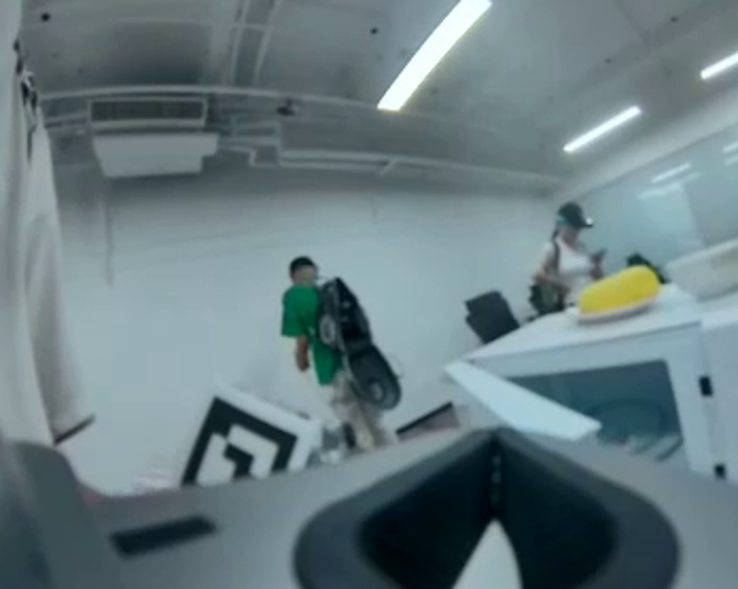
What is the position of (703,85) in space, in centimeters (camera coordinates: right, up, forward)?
(447.6, 312.8, 233.2)

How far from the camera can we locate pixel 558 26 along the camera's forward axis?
93.66 inches

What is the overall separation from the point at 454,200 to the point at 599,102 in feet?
9.590

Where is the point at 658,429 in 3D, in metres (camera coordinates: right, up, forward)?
(0.413, -0.221, 0.331)

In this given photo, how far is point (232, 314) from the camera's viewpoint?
3039 mm

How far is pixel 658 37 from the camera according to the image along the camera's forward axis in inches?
85.56

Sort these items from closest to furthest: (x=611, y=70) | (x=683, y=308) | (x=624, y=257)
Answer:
1. (x=683, y=308)
2. (x=611, y=70)
3. (x=624, y=257)

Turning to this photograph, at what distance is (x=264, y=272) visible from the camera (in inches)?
126.39

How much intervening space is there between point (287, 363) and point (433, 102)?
11.298 feet

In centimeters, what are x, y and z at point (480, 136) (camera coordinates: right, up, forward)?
(155.7, 243.1, 433.6)

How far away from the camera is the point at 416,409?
3359mm

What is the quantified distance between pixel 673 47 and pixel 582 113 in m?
1.816

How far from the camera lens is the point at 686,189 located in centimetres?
297.1

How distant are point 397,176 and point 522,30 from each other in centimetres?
228.6

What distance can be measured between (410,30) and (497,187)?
283.2 cm

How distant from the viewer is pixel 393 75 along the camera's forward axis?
3112 mm

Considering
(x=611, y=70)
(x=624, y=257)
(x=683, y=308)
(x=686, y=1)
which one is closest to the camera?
(x=683, y=308)

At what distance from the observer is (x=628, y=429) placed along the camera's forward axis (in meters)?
0.378

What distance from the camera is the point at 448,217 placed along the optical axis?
412.4cm

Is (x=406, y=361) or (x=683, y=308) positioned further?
(x=406, y=361)

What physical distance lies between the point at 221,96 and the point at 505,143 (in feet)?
13.420

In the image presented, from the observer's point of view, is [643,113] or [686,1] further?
[643,113]

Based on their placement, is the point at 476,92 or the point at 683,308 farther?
the point at 476,92
